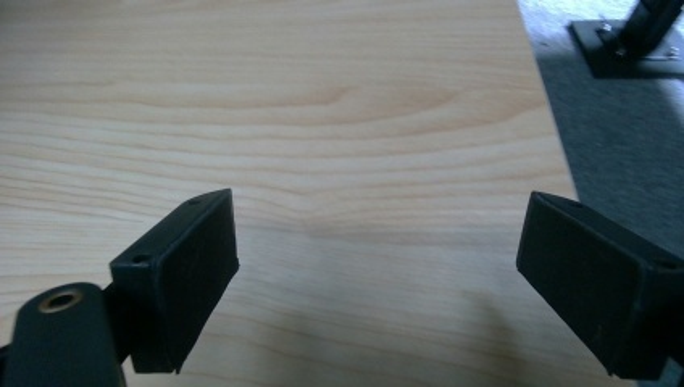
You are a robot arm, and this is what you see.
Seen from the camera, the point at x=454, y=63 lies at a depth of 183 mm.
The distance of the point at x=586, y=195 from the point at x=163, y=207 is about 960 mm.
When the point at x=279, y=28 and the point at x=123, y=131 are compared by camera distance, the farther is the point at x=279, y=28.
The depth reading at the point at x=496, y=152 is 148 mm.
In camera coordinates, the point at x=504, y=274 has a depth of 118 mm.
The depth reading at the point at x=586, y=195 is 838 mm.
